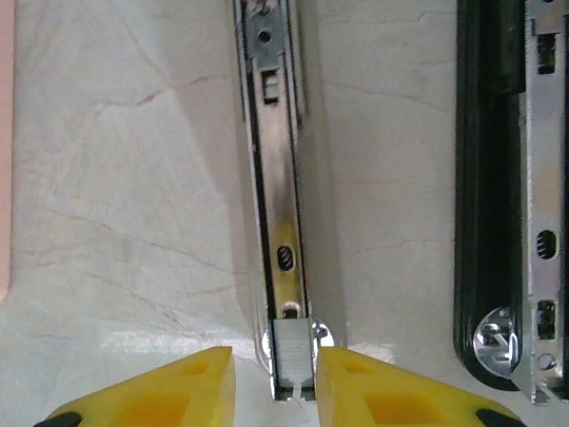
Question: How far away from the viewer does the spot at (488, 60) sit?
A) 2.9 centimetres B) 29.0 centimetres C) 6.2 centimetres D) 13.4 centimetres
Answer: D)

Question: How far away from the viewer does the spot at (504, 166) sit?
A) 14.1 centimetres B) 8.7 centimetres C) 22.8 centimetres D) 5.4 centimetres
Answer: A)

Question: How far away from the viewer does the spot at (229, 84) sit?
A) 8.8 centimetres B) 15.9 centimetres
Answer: B)

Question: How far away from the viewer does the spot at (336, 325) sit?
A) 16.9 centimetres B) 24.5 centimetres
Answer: A)

